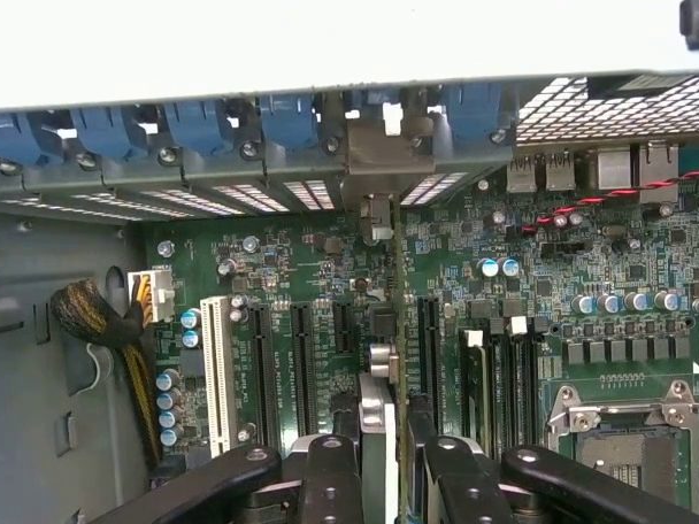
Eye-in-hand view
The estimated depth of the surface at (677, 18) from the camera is 7.1 centimeters.
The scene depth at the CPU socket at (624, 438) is 21.8 centimeters.
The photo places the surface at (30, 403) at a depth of 14.9 centimeters.
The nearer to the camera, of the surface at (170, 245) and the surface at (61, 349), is the surface at (61, 349).
